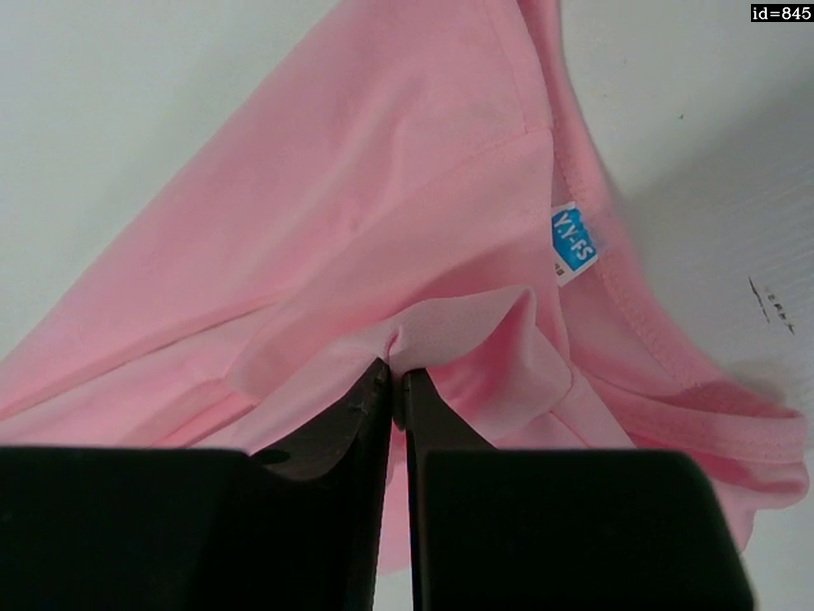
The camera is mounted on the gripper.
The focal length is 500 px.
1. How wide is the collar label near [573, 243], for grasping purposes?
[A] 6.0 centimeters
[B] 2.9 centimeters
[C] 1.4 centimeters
[C] 1.4 centimeters
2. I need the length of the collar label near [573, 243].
2.5 centimeters
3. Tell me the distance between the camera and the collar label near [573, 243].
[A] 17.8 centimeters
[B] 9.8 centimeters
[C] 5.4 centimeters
[A] 17.8 centimeters
